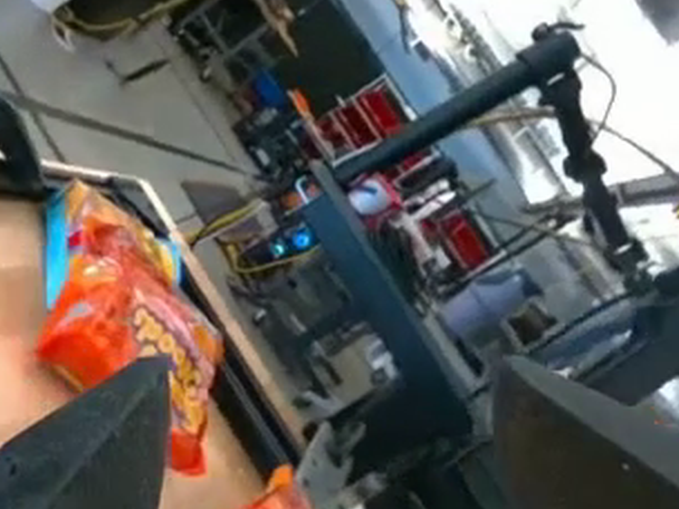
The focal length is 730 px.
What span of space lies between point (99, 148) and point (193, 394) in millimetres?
3046

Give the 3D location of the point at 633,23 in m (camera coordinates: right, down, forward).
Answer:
(1.656, -1.317, 4.301)

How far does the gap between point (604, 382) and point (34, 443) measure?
613mm

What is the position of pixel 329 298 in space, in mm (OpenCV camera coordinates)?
(-70, 247, 4115)

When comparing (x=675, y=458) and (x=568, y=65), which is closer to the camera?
(x=675, y=458)

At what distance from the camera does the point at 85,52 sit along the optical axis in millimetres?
3910

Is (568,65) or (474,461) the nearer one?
(474,461)

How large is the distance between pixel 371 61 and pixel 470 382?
437.7 cm

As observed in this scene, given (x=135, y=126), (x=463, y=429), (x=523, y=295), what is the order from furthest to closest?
(x=135, y=126) → (x=523, y=295) → (x=463, y=429)

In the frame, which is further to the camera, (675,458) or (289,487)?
(289,487)

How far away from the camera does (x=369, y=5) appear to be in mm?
5184

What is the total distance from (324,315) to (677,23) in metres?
2.310

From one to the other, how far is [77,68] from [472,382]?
3.133 meters

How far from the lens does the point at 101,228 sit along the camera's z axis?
46.4 centimetres

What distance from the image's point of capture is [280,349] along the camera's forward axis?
12.628 feet

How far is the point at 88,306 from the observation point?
1.333 ft

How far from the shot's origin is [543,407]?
9.1cm

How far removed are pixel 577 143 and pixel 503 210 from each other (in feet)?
13.532

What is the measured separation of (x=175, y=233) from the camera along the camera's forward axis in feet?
2.439

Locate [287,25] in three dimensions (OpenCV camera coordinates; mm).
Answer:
(-399, -1677, 5301)

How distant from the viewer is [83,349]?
391 millimetres

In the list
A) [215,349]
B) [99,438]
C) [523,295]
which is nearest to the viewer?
[99,438]

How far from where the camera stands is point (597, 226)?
46.74 inches
